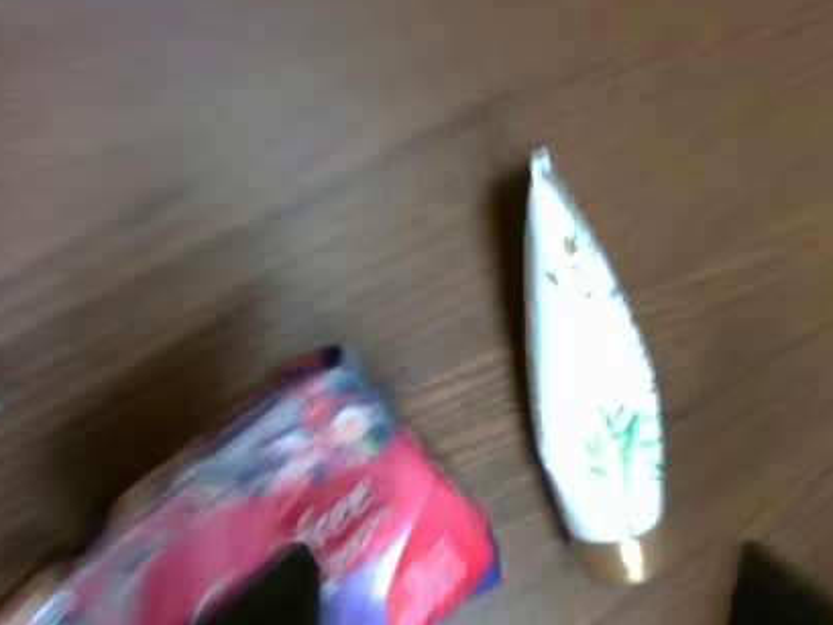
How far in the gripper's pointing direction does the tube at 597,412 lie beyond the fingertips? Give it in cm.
Around 19.5 cm to go.
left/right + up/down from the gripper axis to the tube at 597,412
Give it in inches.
It's 1.6 in to the right and 3.7 in down.
